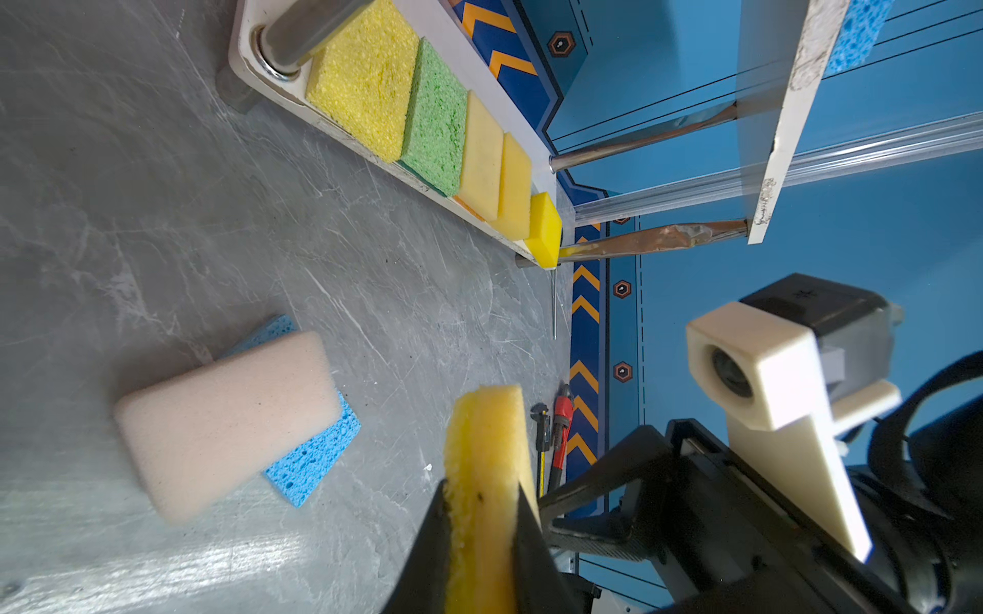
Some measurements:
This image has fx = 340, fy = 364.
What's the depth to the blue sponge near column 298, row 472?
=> 26.9 centimetres
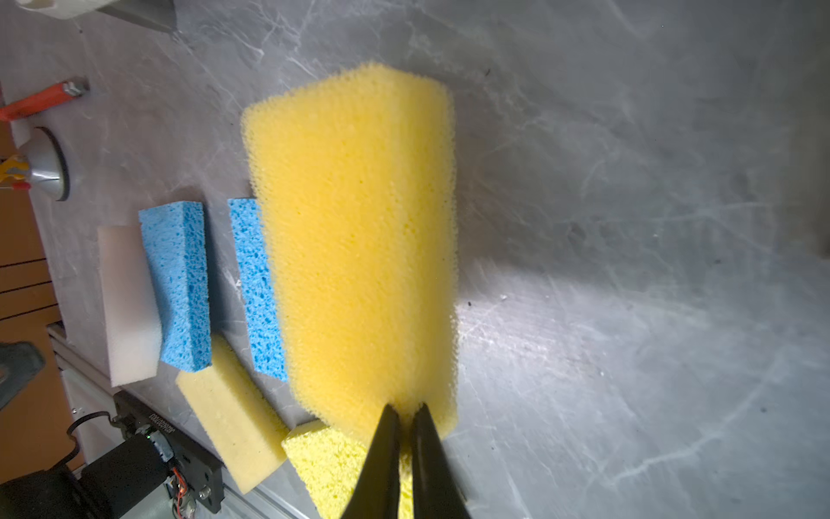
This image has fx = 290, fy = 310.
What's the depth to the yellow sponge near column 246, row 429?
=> 23.2 centimetres
